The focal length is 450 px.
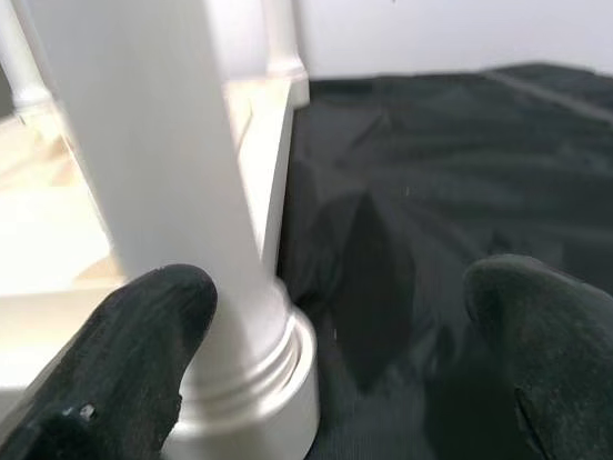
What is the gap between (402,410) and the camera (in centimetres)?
16.0

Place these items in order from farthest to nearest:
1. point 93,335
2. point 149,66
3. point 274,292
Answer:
point 274,292 → point 149,66 → point 93,335

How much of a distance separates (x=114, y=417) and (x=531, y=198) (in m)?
0.31

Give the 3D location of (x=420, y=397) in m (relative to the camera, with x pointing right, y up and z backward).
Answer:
(0.041, -0.061, -0.164)

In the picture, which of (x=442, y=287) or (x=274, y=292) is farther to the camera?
(x=442, y=287)

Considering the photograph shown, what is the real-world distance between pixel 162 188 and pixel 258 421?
0.07 m

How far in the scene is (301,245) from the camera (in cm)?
26.7

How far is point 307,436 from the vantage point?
0.15 meters

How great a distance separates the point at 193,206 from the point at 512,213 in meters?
0.24

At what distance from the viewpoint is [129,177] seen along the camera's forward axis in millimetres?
99

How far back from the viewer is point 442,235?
26.6 cm

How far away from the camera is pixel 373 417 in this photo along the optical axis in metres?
0.16

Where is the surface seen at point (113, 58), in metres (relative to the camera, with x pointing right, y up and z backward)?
(-0.039, 0.035, -0.090)

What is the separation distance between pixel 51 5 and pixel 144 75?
2.0cm

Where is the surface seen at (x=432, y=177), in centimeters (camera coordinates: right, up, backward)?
(9.8, 4.1, -35.2)

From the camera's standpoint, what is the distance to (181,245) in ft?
0.35

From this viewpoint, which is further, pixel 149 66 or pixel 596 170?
pixel 596 170

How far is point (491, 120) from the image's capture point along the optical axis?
0.48 metres

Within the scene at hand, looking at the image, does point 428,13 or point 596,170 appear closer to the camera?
point 596,170

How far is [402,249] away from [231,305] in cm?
15.7

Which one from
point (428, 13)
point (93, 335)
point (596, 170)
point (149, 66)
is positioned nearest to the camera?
point (93, 335)

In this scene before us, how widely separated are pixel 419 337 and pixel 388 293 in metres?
0.03

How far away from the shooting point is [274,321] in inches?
5.13
